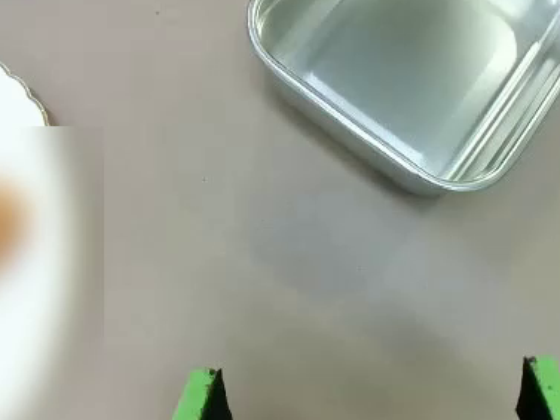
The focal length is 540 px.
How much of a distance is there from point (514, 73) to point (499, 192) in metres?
0.067

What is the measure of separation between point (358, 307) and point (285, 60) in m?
0.126

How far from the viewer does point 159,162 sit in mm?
256

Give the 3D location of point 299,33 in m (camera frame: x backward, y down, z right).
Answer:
(-0.260, -0.088, 0.008)

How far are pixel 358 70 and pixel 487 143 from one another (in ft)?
0.246

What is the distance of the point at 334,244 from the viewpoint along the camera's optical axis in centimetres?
25.0

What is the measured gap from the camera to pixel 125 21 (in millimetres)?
268

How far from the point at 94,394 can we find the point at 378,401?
136mm

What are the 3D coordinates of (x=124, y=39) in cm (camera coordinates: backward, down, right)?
(-26.6, -8.9, -8.3)

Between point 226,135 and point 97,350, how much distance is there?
0.395 feet

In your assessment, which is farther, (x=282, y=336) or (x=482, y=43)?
(x=482, y=43)

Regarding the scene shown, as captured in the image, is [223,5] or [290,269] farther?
[223,5]

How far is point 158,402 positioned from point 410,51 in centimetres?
21.5

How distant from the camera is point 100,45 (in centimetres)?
26.6

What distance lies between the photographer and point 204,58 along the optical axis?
0.867 feet

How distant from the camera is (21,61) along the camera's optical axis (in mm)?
264

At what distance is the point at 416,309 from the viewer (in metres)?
0.246

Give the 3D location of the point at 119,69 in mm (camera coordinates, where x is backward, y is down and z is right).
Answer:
(-263, -72, -84)

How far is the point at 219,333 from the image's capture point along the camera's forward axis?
243mm

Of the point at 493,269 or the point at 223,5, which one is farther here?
the point at 223,5

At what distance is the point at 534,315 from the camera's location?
0.245 metres
